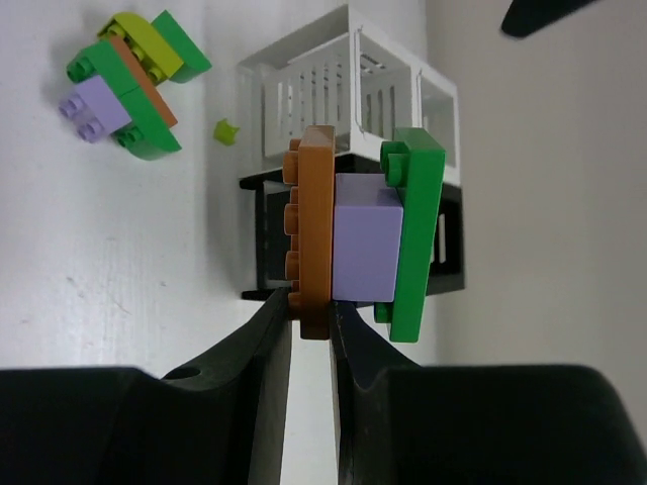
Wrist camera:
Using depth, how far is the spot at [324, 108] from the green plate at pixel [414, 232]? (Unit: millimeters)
211mm
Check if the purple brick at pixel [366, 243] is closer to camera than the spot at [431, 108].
Yes
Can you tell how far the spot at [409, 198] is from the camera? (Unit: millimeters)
110mm
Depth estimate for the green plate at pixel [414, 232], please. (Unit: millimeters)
114mm
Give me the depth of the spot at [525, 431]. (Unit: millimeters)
31mm
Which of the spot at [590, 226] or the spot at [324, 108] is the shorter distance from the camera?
The spot at [324, 108]
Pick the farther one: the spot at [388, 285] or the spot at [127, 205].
The spot at [127, 205]
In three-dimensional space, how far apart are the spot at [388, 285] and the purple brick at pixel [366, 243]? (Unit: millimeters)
16mm
